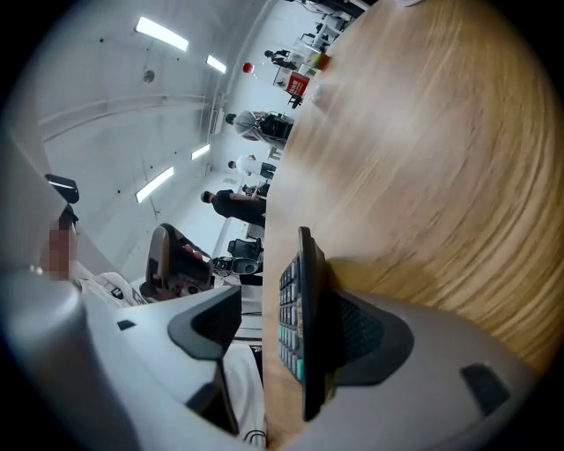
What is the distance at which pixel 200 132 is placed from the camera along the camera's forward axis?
3.84 m

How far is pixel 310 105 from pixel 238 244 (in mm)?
3376

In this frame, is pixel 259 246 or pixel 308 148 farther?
pixel 259 246

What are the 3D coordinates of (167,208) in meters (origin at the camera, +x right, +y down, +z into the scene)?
(-3.673, -0.467, 3.351)

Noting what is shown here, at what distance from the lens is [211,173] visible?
5419 millimetres

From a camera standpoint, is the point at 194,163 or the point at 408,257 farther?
the point at 194,163

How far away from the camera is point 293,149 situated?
434 mm

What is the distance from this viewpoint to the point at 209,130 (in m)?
3.85

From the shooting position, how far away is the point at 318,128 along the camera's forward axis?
0.25 meters

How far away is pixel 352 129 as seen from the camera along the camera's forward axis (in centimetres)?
13.7

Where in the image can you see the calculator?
(296, 326)

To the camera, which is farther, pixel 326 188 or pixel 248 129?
pixel 248 129

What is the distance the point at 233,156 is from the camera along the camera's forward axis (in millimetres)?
5277

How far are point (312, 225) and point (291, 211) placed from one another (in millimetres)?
112

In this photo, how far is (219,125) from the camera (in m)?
4.12

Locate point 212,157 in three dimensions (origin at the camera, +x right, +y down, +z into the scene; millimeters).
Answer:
(-3255, -2954, 5169)
